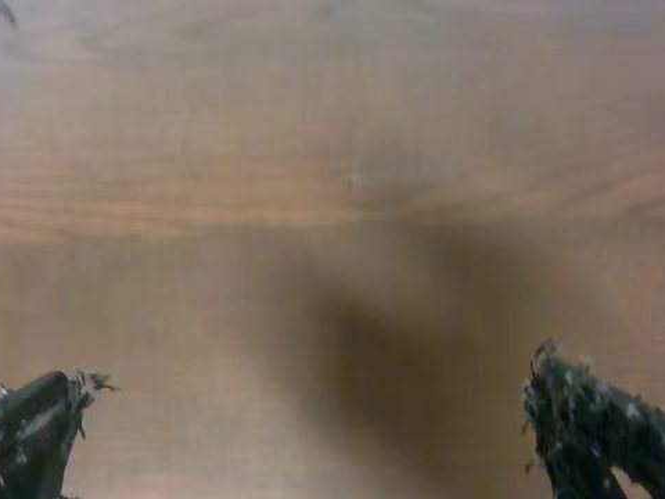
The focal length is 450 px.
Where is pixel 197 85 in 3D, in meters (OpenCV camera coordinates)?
(-0.121, -0.147, 0.392)

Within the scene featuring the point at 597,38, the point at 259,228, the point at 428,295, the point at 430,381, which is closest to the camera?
the point at 430,381

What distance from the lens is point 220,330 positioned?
274 mm

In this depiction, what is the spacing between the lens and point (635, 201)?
0.319m

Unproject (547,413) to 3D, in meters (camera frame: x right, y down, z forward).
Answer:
(0.040, 0.031, 0.088)

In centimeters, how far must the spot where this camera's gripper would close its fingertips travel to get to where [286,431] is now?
16.3

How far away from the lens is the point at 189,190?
33.1 centimetres

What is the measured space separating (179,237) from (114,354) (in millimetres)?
89

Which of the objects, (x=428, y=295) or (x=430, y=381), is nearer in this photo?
(x=430, y=381)

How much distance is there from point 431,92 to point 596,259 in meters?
0.181

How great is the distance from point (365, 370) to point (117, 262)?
0.182 meters

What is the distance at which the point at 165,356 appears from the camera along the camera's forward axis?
26.5cm

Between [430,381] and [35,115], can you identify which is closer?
[430,381]

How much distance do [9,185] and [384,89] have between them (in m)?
0.317

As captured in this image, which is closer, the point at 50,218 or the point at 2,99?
the point at 50,218

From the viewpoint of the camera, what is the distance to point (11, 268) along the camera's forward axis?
297 mm

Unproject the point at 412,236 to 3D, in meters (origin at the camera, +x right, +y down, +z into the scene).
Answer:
(0.052, -0.009, 0.307)

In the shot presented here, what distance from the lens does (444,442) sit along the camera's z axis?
0.789ft

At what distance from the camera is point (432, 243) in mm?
304

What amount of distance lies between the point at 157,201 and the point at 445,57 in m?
0.276

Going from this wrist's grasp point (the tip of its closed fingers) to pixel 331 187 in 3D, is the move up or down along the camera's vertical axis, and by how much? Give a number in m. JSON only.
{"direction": "up", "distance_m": 0.079}

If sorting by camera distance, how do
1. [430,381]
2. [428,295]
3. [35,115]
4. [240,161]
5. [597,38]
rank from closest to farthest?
1. [430,381]
2. [428,295]
3. [240,161]
4. [35,115]
5. [597,38]

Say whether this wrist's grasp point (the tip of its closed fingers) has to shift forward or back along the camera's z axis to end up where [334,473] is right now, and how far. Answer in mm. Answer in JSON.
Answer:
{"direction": "forward", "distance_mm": 138}

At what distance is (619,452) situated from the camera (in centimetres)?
7.1

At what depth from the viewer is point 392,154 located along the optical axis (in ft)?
1.131

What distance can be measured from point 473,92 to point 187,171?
0.787ft

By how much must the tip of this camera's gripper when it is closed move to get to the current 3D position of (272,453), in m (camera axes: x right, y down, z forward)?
(-0.024, 0.074, 0.143)
